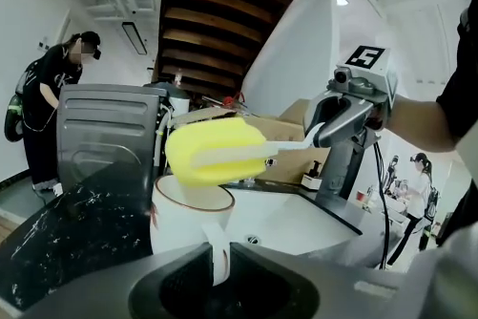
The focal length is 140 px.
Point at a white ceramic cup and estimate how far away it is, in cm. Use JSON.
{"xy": [188, 217], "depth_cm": 10.5}
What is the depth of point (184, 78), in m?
2.034
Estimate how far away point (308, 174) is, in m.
0.625
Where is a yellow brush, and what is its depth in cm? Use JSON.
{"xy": [218, 152], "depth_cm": 9.5}
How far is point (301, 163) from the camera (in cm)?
61.2
